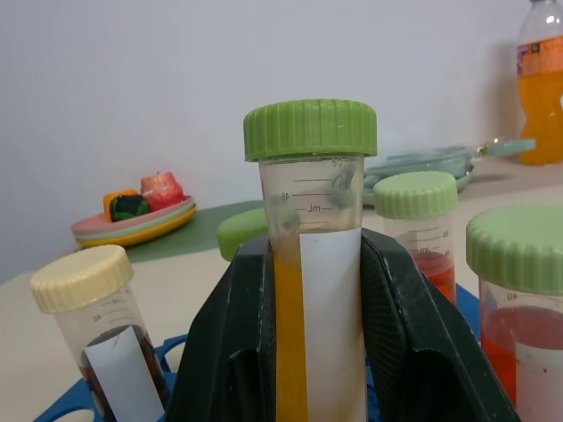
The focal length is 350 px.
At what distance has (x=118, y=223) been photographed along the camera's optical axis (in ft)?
1.764

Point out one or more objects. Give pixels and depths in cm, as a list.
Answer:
- yellow tube (310, 263): 8.3 cm

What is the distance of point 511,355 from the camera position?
10.0 cm

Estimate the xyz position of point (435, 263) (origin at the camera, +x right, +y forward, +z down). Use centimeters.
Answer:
(6.7, 15.2, 2.3)

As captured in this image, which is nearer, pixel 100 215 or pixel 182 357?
pixel 182 357

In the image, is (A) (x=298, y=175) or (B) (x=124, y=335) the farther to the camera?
(B) (x=124, y=335)

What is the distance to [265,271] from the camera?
0.077 metres

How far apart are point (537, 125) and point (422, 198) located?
0.508 m

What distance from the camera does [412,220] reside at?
0.146 meters

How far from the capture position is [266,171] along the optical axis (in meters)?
0.088

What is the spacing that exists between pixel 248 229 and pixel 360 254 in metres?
0.055

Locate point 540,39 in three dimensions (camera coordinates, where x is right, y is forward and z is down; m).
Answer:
(0.365, 0.491, -0.242)

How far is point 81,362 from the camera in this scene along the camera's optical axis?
14.5 cm

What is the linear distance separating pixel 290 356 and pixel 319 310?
0.015 m

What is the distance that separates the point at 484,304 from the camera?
0.101 metres

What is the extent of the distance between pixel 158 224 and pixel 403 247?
20.46 inches

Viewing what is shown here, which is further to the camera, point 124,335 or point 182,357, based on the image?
point 124,335

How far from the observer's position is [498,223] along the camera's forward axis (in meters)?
0.100
